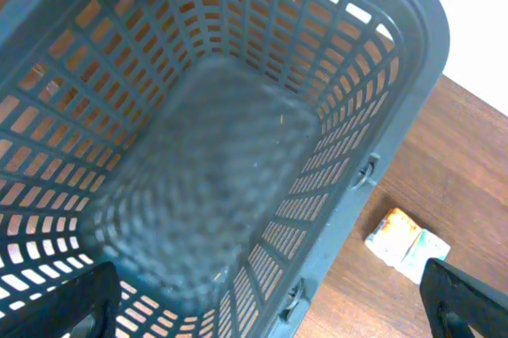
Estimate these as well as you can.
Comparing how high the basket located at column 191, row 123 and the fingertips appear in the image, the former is higher.
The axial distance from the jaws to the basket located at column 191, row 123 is 39.2 cm.
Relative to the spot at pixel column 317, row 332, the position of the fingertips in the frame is higher.
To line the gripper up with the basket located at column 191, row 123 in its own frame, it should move 12.9 cm left and 7.3 cm down.
